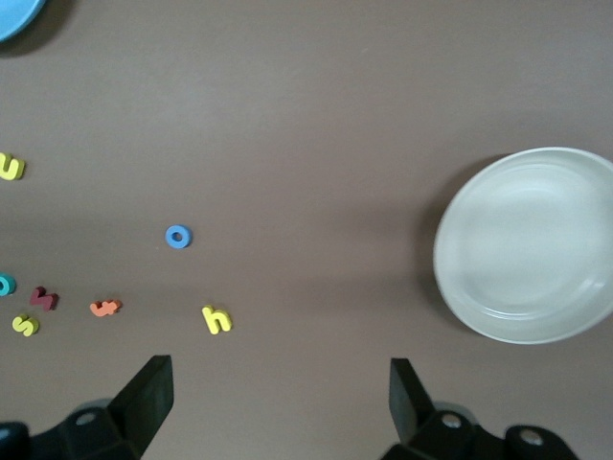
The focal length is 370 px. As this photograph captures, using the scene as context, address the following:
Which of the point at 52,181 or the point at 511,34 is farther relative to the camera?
the point at 52,181

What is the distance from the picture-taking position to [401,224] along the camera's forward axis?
1.255 feet

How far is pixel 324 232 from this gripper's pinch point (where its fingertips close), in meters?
0.235

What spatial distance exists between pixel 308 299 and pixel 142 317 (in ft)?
0.636

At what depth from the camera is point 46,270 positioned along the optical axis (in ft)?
1.368

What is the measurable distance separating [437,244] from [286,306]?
0.173 metres

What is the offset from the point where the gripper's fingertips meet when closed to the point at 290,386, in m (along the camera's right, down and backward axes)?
(-0.011, 0.123, -0.271)

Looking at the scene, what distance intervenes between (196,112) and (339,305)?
250 millimetres

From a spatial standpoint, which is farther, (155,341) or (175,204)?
(155,341)

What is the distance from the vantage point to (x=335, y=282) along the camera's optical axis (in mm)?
401

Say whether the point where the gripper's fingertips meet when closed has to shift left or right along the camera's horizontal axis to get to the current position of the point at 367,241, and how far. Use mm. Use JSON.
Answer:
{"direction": "right", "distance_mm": 72}

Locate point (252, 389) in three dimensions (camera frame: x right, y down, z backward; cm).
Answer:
(-6.7, 18.8, -43.9)

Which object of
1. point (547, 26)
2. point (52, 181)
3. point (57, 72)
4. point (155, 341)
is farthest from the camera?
point (155, 341)

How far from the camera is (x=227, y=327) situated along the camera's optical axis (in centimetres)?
41.4

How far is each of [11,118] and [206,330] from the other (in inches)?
11.87

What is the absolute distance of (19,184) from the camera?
1.299ft

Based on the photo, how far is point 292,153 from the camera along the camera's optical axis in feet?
1.223

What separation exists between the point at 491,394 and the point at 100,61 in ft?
1.806

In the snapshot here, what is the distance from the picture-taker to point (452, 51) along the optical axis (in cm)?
34.3

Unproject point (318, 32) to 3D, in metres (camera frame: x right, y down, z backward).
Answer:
(0.009, -0.187, -0.346)

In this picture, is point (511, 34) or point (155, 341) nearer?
point (511, 34)

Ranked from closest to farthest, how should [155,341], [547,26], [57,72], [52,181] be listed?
1. [547,26]
2. [57,72]
3. [52,181]
4. [155,341]

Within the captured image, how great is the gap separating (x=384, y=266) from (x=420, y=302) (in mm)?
56

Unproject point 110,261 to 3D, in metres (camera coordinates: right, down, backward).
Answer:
(-0.221, 0.033, -0.410)

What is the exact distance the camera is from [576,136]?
0.354m

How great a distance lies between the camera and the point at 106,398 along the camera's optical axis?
45.3 centimetres

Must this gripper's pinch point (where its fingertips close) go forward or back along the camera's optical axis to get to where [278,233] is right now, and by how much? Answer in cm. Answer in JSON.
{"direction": "forward", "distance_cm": 22.9}
